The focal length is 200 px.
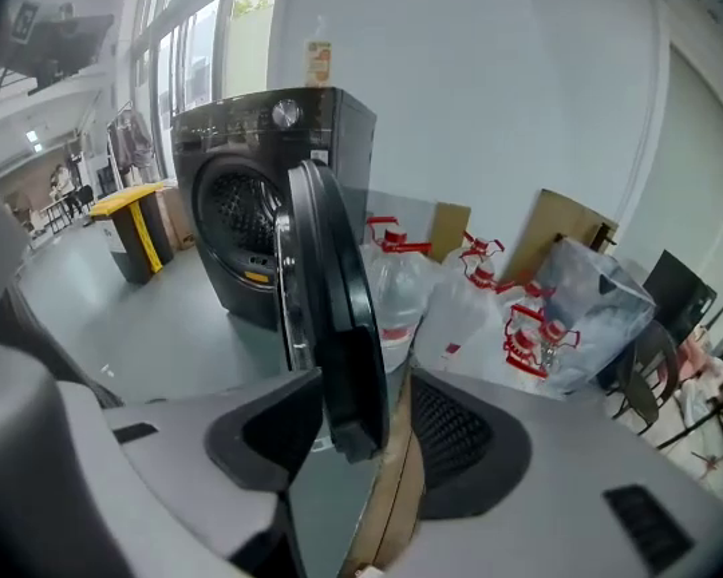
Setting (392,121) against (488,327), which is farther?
(392,121)

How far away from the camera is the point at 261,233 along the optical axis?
648mm

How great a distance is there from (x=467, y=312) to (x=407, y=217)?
0.577 m

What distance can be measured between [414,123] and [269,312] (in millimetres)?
1184

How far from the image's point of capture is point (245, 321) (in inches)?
36.07

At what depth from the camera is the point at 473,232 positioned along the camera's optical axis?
1107 mm

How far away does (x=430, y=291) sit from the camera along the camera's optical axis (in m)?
0.603

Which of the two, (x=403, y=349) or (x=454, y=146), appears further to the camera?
(x=454, y=146)

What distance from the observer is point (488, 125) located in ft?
2.440

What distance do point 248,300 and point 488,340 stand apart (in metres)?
0.891

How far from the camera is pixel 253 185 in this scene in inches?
19.84

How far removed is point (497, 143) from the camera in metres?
0.783

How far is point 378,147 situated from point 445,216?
547mm

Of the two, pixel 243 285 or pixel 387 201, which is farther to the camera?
pixel 387 201

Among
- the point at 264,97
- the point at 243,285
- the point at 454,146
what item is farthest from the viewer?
the point at 454,146

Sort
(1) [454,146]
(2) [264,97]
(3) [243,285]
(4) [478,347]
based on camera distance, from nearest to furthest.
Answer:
(2) [264,97], (4) [478,347], (3) [243,285], (1) [454,146]

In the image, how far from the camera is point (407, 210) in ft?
3.151

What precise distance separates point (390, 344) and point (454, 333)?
0.804 feet

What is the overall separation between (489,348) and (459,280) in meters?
0.257

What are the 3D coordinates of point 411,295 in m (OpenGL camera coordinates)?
(0.144, -0.018, -0.571)

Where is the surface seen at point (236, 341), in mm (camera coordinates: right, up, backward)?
(-562, -244, -828)

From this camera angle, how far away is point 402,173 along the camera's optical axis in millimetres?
1037

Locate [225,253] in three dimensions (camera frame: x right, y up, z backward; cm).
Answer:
(-52.6, 13.0, -69.6)
